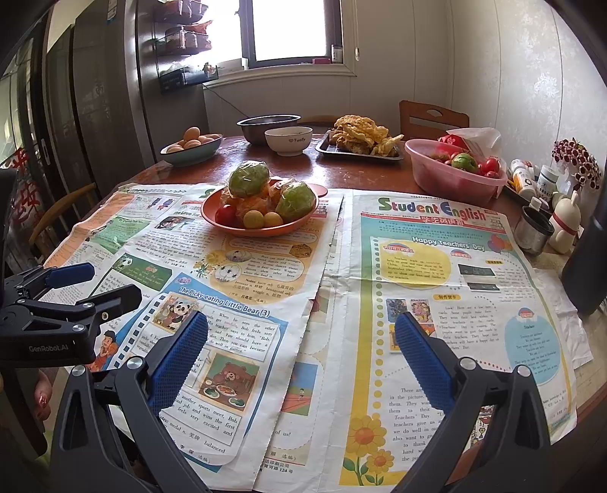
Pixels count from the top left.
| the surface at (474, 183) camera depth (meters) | 0.270 |
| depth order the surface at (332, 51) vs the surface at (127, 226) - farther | surface at (332, 51) |
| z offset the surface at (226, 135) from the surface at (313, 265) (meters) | 1.047 |
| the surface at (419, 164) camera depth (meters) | 0.338 |
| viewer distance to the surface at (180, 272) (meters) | 0.231 |
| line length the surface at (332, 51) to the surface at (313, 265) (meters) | 1.382 |
